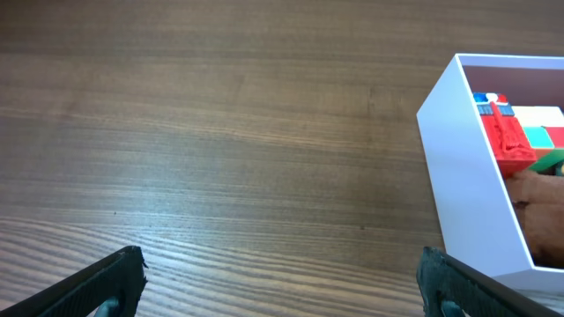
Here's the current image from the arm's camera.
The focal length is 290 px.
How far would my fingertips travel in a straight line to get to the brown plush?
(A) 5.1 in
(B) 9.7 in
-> B
